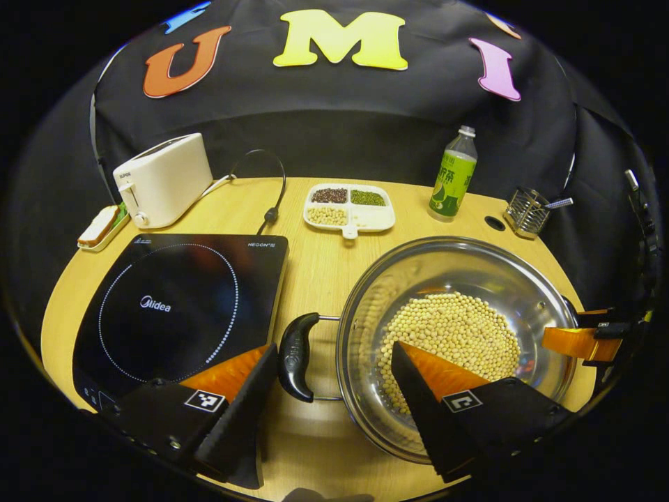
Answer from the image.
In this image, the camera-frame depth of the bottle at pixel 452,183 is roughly 31.5 centimeters.
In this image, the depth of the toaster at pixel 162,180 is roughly 28.1 centimeters.
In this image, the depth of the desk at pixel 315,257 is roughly 29.5 centimeters.
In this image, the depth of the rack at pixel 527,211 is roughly 32.7 centimeters.
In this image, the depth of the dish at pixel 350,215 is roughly 35.3 centimeters.
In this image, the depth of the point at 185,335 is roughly 14.7 centimeters.
